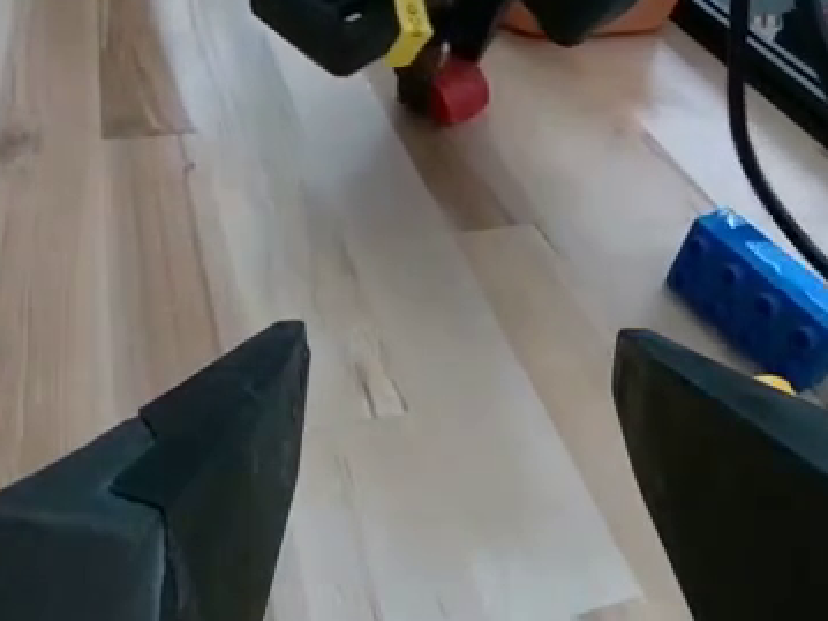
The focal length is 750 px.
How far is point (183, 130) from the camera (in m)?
0.34
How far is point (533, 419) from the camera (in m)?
0.24
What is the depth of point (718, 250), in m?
0.27
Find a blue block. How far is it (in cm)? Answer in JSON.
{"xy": [750, 292], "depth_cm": 26.6}
